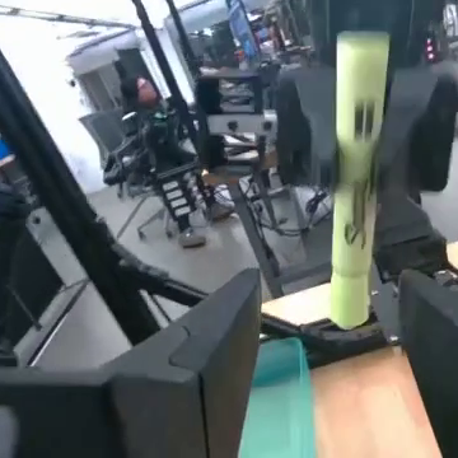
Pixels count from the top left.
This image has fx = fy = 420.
The marker located at (359, 191) is on the left or the right of the end effector?
Right
2.5 centimetres forward along the gripper axis — would that still leave it short of the marker located at (359, 191)? Yes or no?
Yes
